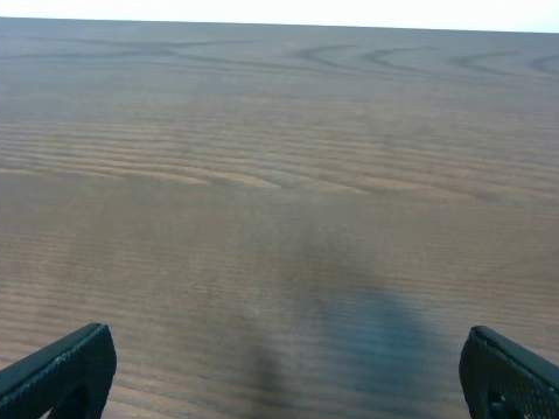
Question: Is the spot at pixel <223, 349> out past 30 cm from the camera? Yes or no?
Answer: No

Question: Kindly provide the distance between the spot at pixel <402, 267> and the spot at pixel <223, 349>.
Answer: The segment joining the spot at pixel <402, 267> and the spot at pixel <223, 349> has a length of 13.1 cm.

Question: what depth is the spot at pixel <479, 156> at
Answer: Looking through the camera, the spot at pixel <479, 156> is about 34.3 cm away.

Question: What distance is the spot at pixel <130, 357> from the camera at?
Answer: The z-distance from the camera to the spot at pixel <130, 357> is 22.3 cm.

Question: Is the spot at pixel <27, 44> out past 100 cm from the camera? Yes or no?
Answer: No

